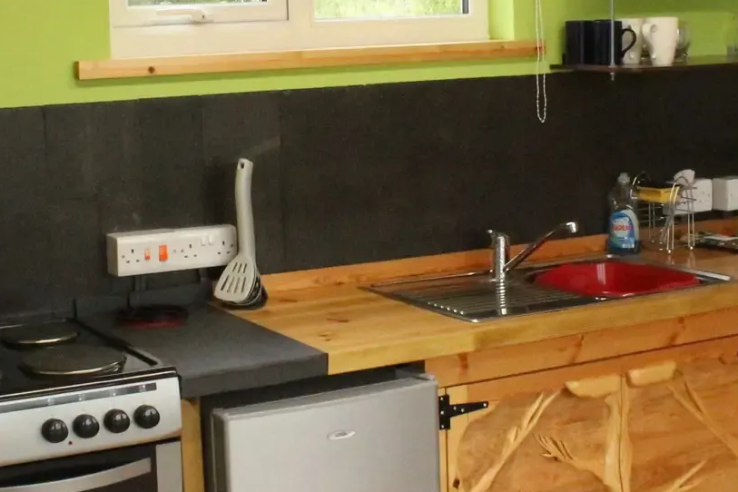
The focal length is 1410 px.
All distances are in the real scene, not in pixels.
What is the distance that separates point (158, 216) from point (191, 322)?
301 millimetres

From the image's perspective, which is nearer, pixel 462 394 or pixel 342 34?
pixel 462 394

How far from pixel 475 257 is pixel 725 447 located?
2.57ft

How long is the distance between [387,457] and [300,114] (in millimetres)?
942

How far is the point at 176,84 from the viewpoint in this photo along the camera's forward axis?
10.7 ft

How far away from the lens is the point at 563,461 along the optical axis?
3.19 m

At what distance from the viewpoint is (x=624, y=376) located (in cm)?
326

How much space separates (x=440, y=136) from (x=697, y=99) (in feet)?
3.01

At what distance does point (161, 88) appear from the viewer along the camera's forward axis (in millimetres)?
3259

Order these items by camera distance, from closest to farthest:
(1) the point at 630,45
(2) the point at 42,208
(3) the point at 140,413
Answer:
(3) the point at 140,413
(2) the point at 42,208
(1) the point at 630,45

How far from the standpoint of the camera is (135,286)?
3.26 m

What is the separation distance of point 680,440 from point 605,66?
970 millimetres

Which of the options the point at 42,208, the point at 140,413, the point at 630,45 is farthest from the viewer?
the point at 630,45

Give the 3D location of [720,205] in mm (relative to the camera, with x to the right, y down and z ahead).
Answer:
(1035, -122, 4203)

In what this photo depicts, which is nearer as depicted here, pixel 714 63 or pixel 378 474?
pixel 378 474

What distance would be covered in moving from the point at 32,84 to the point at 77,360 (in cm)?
73

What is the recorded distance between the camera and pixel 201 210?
3326 mm

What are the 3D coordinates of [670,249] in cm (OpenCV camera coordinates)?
(82, 1, 391)

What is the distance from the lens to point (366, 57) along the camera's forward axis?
11.5 feet

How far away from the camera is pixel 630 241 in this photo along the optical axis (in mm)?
3860

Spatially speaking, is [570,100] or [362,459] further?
[570,100]

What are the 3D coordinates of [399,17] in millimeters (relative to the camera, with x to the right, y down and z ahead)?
(81, -601, 3674)

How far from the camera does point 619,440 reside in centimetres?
327
